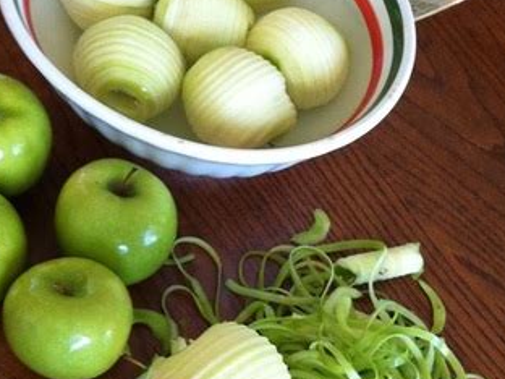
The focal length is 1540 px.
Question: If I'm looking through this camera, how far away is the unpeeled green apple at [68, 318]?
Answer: 0.815m

